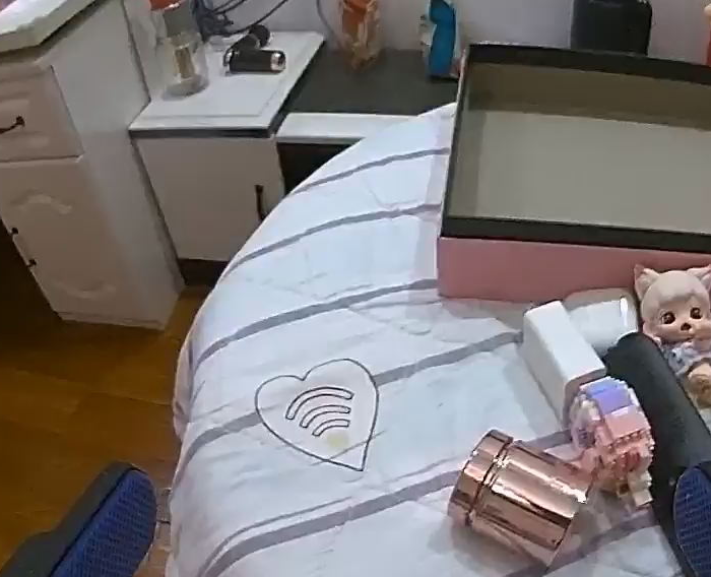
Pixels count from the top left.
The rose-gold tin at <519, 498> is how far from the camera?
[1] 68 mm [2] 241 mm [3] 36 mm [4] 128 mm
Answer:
2
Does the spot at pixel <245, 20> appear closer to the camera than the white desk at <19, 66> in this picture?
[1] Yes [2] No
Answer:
2
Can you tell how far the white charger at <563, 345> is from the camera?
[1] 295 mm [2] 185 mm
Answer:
1
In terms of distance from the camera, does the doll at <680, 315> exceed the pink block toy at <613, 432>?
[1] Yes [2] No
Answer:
1
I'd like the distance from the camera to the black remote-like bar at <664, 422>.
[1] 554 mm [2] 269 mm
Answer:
2
